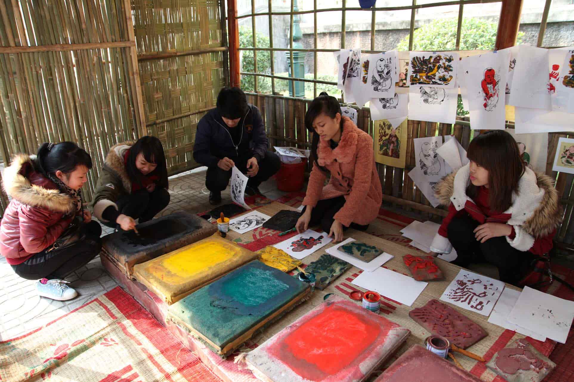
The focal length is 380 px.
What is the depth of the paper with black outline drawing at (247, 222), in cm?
284.4
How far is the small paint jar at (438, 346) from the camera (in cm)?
152.8
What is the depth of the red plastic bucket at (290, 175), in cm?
349.6
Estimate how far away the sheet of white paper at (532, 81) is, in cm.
215.8
